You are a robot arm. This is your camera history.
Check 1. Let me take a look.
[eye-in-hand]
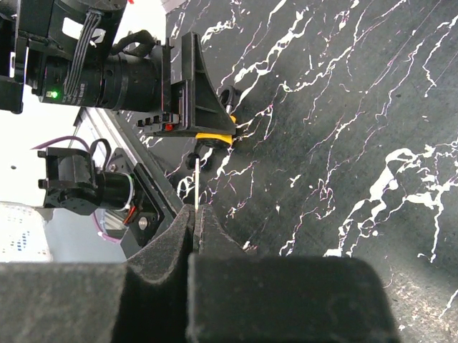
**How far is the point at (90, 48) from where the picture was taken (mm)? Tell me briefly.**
244 mm or so.

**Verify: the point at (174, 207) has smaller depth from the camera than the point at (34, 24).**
No.

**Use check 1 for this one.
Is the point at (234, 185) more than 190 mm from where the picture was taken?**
Yes.

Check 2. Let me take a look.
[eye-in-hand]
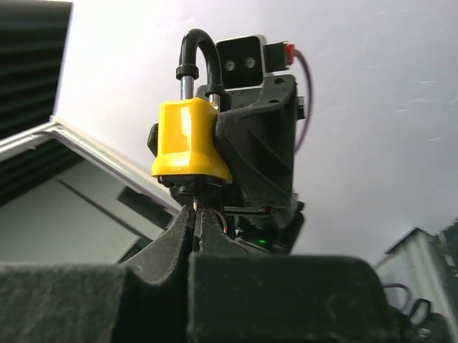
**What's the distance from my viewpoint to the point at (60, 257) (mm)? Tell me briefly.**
About 2466 mm.

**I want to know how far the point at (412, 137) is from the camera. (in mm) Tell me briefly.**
616 mm.

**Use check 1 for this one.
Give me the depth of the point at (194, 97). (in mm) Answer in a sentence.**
It's about 307 mm away.

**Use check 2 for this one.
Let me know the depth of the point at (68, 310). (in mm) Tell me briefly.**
About 29 mm.

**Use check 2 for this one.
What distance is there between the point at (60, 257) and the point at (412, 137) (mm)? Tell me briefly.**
About 2659 mm apart.

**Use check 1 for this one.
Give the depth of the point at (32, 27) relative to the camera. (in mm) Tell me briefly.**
Estimated at 217 mm.

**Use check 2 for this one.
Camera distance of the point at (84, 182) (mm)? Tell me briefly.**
3123 mm.

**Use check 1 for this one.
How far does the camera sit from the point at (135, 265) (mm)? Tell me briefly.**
Depth: 72 mm.

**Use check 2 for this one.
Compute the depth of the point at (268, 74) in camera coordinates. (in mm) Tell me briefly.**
264 mm or so.

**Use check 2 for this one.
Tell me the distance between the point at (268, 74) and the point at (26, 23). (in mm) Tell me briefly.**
Roughly 2182 mm.

